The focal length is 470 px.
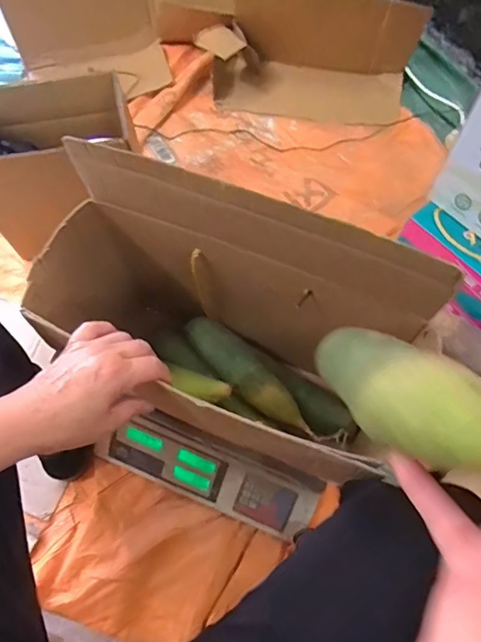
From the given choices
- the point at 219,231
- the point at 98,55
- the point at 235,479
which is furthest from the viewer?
the point at 98,55

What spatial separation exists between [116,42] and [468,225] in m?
0.91

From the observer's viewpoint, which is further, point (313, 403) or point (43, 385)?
point (313, 403)

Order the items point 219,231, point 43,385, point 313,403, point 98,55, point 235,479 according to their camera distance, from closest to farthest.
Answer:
point 43,385, point 219,231, point 313,403, point 235,479, point 98,55

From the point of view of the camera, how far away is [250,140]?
1049 millimetres

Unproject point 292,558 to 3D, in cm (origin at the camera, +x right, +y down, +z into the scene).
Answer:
(4.0, 18.5, 36.7)

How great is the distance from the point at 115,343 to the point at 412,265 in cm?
24.9

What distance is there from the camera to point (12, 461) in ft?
1.13

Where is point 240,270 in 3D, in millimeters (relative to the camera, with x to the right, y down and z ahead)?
(0, -53, 497)

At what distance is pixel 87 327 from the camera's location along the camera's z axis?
41.3 cm

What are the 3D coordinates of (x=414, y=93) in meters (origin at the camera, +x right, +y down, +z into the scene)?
(0.405, -0.532, 1.103)

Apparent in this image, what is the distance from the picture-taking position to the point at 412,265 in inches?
14.11

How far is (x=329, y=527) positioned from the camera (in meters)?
0.36

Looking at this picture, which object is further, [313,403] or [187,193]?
[313,403]

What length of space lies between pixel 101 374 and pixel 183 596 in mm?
436

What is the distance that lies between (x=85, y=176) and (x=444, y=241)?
1.876ft

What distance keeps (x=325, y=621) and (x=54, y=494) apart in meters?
0.52

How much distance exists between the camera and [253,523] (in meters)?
0.69

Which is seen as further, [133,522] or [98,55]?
[98,55]

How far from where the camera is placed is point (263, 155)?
103.4 cm

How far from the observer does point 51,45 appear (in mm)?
1072

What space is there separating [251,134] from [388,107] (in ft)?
1.14

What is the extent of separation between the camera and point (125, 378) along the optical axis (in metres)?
0.37
